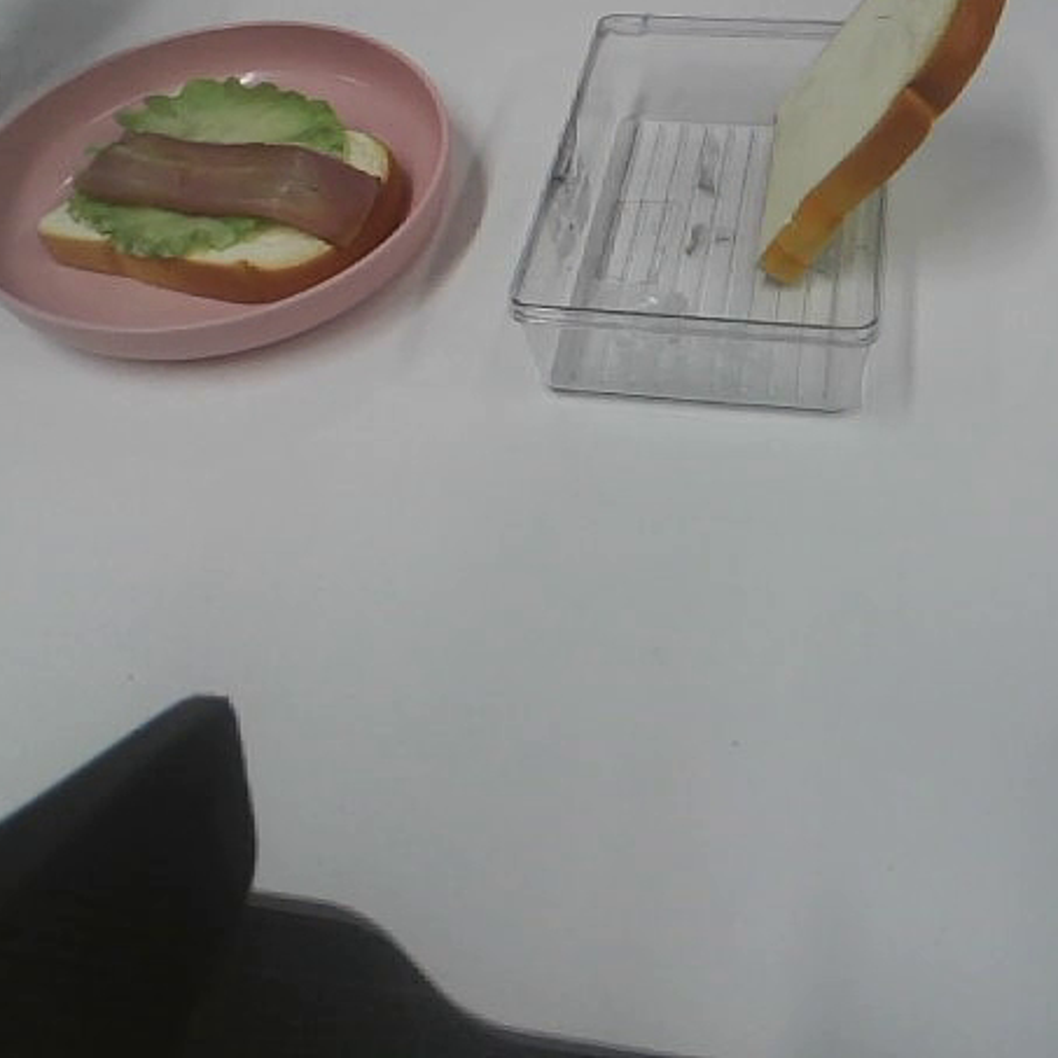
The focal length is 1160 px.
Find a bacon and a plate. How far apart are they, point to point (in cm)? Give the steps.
Bacon: pixel (302, 188), depth ≈ 47.1 cm
Plate: pixel (115, 316), depth ≈ 47.7 cm
Difference across the image ≈ 9.3 cm
Depth difference = 47.7 − 47.1 = 0.6 cm
Straight-line distance = √(difference across the image² + depth difference²) = √(9.3² + 0.6²) = 9.3 cm
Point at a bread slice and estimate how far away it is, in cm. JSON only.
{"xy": [902, 54], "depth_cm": 41.7}
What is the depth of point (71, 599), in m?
0.403
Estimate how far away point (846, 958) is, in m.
0.317
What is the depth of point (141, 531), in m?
0.418
